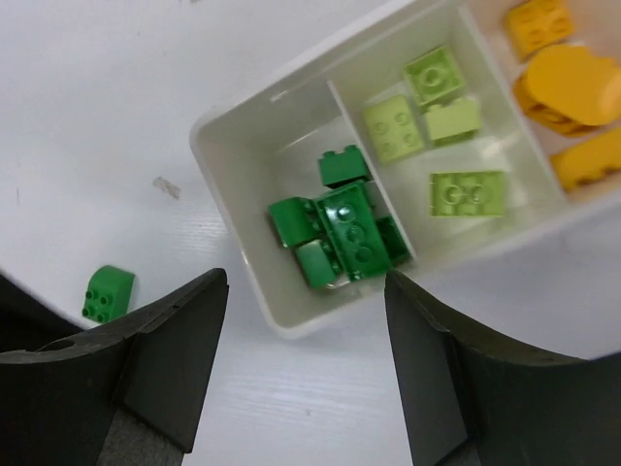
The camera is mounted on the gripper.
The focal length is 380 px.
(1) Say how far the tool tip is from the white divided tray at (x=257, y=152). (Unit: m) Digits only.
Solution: 0.166
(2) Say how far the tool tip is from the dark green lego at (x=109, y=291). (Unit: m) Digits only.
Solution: 0.258
